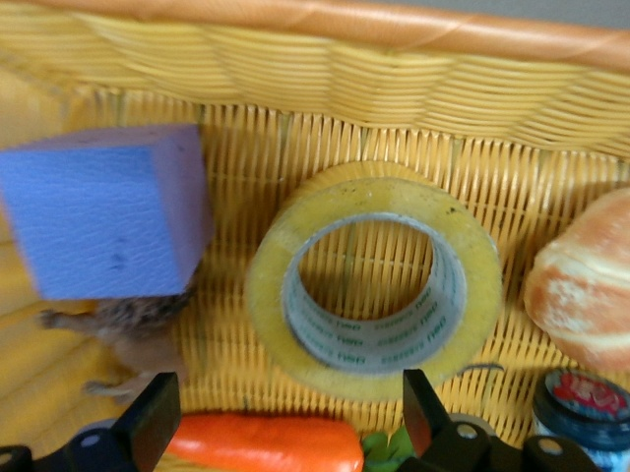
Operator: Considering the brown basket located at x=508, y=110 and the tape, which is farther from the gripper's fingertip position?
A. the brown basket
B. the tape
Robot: A.
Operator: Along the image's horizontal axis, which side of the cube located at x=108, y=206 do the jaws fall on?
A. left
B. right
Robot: B.
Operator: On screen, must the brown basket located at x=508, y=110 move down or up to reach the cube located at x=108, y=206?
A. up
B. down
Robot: B.
